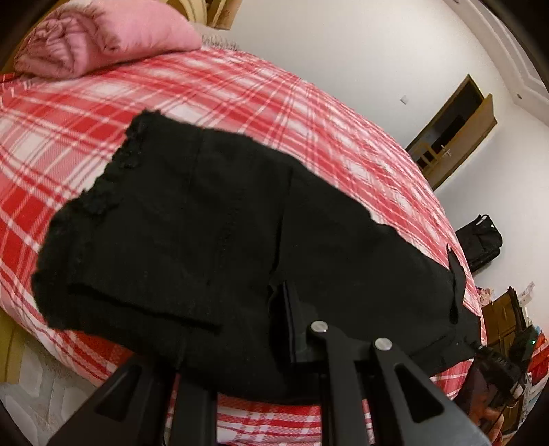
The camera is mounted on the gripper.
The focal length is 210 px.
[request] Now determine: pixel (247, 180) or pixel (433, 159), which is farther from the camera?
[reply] Pixel (433, 159).
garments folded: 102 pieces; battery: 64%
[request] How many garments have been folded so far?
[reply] 102 pieces
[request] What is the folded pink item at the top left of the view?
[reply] It looks like a folded blanket or quilt.
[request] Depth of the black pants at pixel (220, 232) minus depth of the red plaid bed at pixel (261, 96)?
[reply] -11.3 inches.
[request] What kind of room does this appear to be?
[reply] It looks like a bedroom with white walls.
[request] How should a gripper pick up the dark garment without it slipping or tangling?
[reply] Pinch a thick edge such as the waistband firmly and lift slowly so the loose fabric hangs freely.
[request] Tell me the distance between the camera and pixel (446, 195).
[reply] 83.2 inches.
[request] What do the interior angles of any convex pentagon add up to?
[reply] They add up to 540 degrees.
